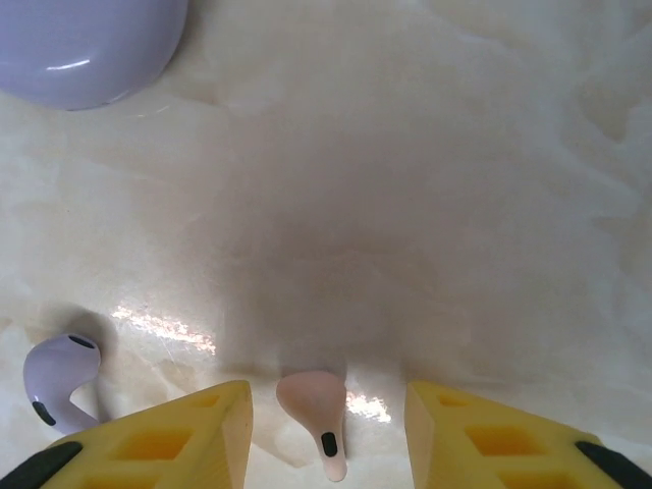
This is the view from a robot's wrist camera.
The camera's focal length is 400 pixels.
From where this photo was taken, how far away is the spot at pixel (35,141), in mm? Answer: 91
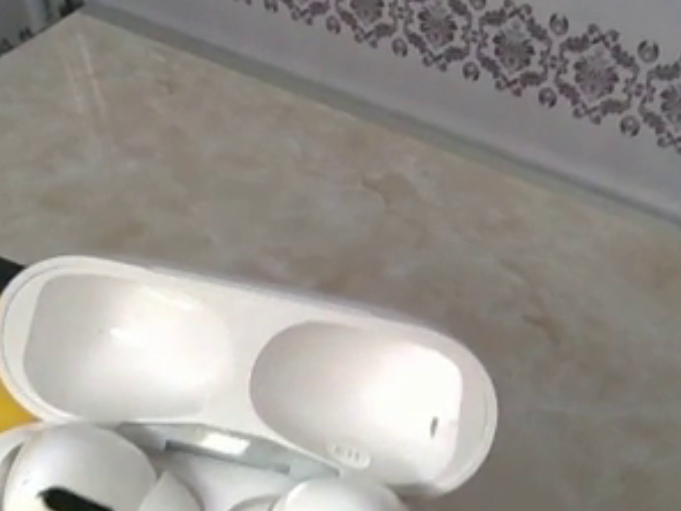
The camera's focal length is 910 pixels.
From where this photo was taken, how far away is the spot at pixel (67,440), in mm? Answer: 98
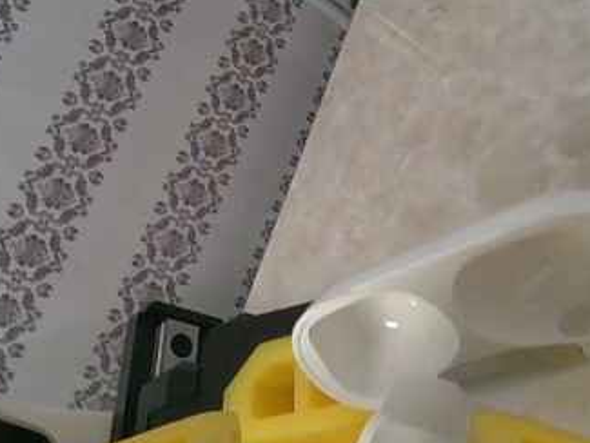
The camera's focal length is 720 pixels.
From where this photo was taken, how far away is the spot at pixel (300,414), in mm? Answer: 130
